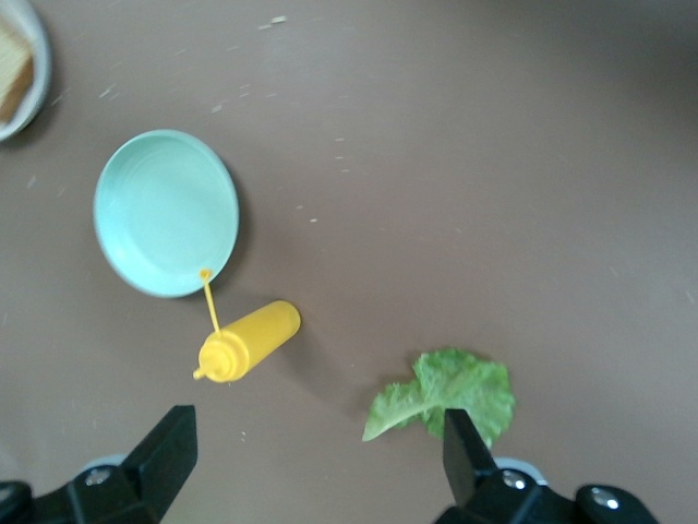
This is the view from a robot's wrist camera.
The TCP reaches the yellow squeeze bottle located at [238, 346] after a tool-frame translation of 8.8 cm left, 3.8 cm down and 21.0 cm forward.
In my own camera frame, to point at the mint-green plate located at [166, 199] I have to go up.
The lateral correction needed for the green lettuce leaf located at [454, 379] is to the right.
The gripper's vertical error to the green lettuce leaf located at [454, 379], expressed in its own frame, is 10.1 cm down.
